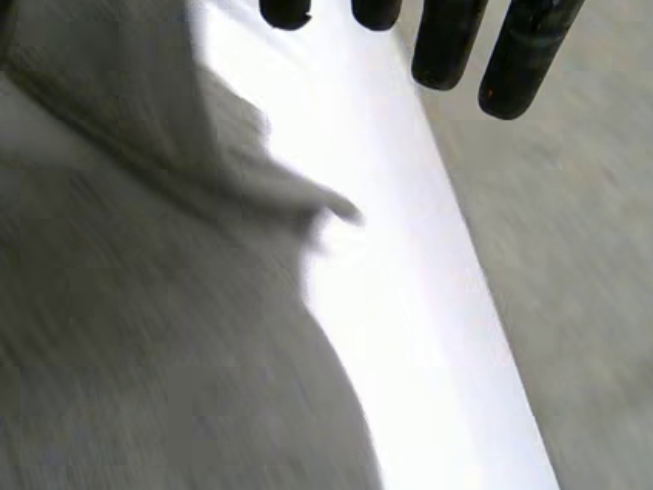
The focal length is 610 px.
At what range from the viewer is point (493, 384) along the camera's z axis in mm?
535

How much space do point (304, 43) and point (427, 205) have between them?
193 millimetres

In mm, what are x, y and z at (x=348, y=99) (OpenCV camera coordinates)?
(19, -131, 550)

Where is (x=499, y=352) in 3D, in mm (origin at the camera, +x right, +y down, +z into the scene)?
(159, 99, 584)

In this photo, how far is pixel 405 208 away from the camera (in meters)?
0.548

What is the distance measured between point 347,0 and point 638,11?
29.5 cm

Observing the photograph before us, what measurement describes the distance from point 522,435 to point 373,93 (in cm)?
34.5

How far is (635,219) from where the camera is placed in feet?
1.912

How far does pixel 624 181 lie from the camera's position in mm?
598

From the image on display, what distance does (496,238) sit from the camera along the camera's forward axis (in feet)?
2.143

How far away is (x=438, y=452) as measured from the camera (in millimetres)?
421

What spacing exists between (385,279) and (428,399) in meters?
0.091

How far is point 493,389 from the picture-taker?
1.739 feet

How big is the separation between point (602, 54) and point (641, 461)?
0.389 metres

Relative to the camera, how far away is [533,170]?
2.134 ft

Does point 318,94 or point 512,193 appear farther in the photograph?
point 512,193

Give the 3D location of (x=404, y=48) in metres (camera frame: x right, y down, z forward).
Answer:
(0.097, -0.249, 0.779)

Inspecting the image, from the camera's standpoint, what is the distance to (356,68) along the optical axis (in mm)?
609

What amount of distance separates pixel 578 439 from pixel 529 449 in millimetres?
53
